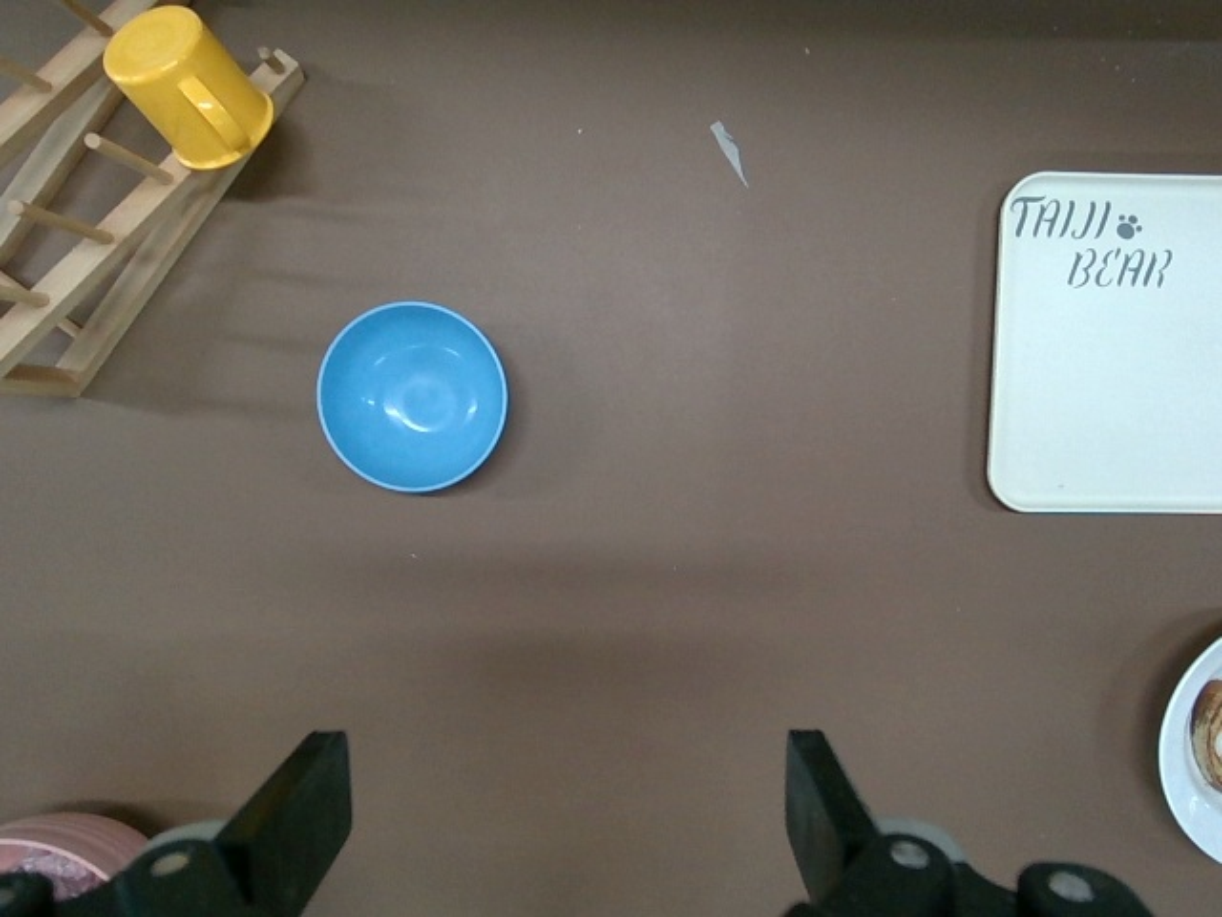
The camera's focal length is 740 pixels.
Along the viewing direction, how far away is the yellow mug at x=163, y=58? About 440 mm.
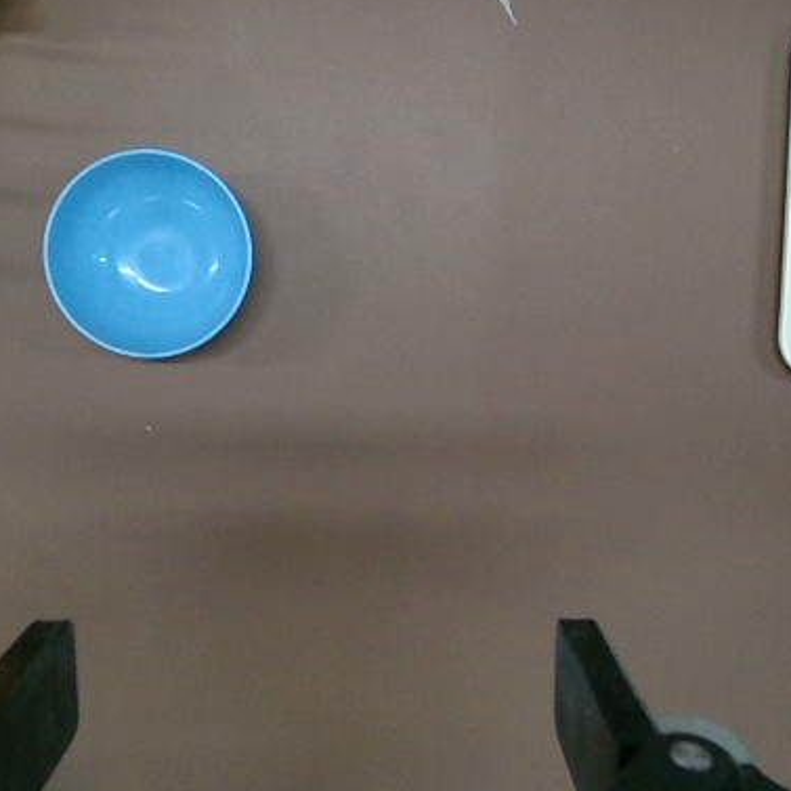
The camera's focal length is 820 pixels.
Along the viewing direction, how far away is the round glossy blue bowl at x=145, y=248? About 561 mm.
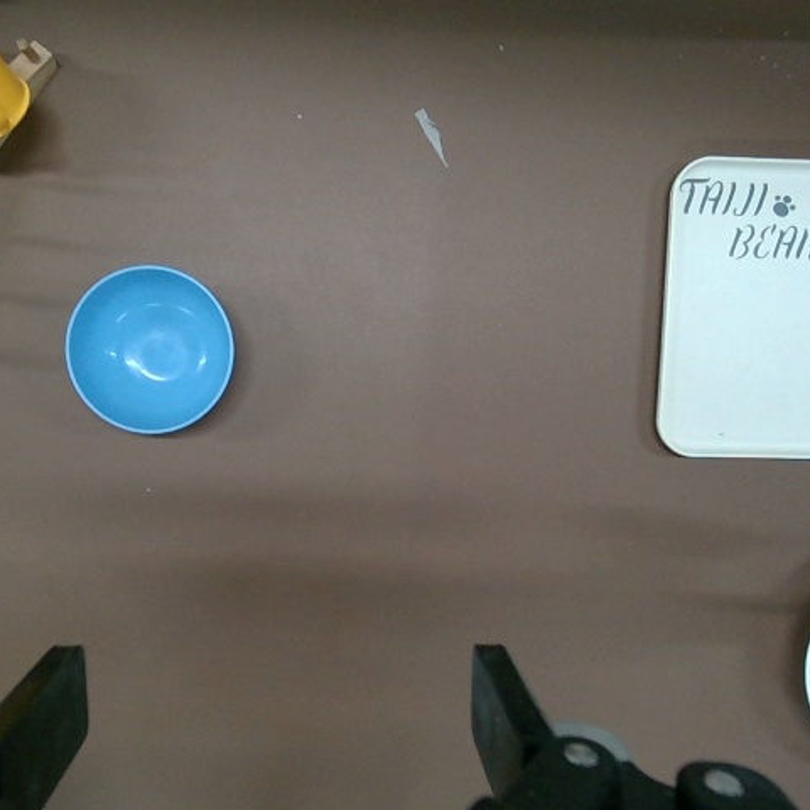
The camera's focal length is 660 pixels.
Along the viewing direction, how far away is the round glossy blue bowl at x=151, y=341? About 560 mm.
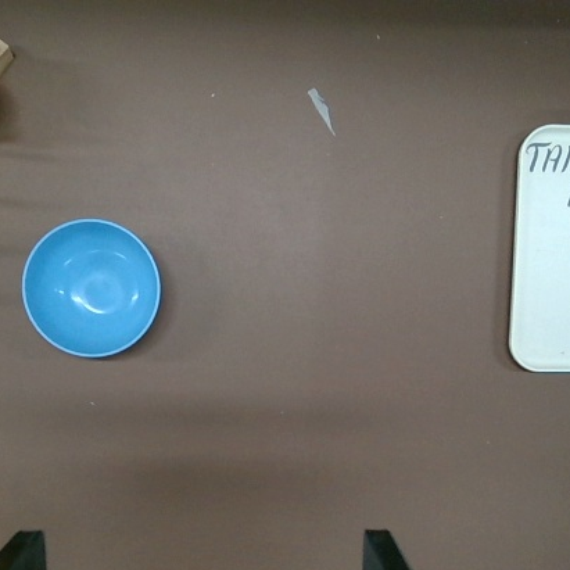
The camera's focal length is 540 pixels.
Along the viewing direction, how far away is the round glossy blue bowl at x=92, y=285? About 561 mm.
